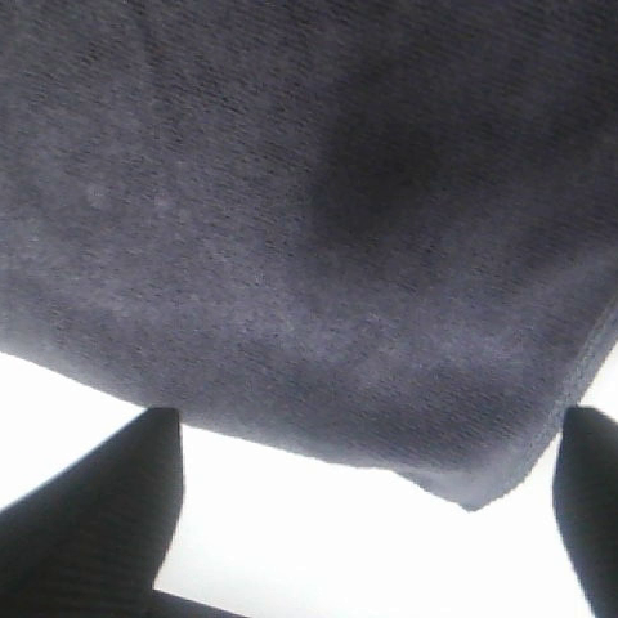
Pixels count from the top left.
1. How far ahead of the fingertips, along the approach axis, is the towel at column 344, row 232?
2.0 inches
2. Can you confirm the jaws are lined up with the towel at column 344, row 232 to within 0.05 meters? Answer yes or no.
Yes
